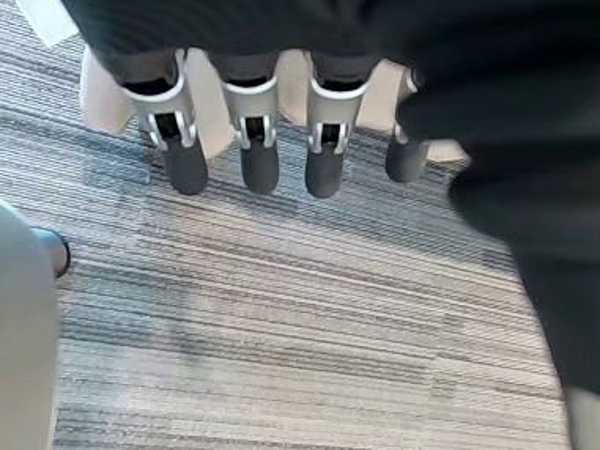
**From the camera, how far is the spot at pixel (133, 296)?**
0.587m.

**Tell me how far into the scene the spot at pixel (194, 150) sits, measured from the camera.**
0.185m.

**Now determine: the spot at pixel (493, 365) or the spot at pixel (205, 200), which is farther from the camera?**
The spot at pixel (493, 365).

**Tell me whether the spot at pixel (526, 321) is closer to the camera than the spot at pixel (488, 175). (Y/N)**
N.

